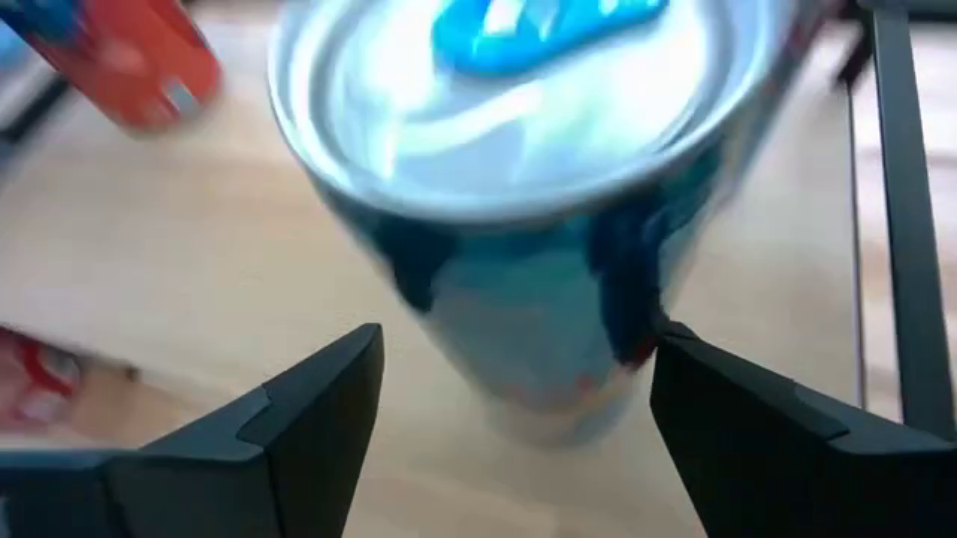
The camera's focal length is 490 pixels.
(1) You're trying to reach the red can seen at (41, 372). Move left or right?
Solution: My answer: left.
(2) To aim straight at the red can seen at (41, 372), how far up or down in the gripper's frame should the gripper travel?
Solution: Target offset 126 mm down.
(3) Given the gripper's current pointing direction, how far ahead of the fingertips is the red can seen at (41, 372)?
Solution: 187 mm forward.
